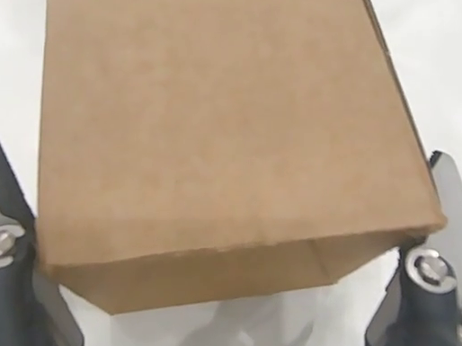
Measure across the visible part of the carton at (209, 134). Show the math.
True size ≈ 7.8 cm
Opposite edges: (40, 141), (413, 126)
Size in the image = sqrt((413 - 40)^2 + (141 - 126)^2) = 373 px
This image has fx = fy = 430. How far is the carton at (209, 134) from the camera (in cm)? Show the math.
Depth = focal length * true size / size in the image = 430 * 7.8 / 373 = 9.0 cm
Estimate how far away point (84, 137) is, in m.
0.09
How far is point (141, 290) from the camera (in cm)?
10.8
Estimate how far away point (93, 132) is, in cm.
8.7
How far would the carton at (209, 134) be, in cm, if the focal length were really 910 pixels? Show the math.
Depth = focal length * true size / size in the image = 910 * 7.8 / 373 = 19.0 cm
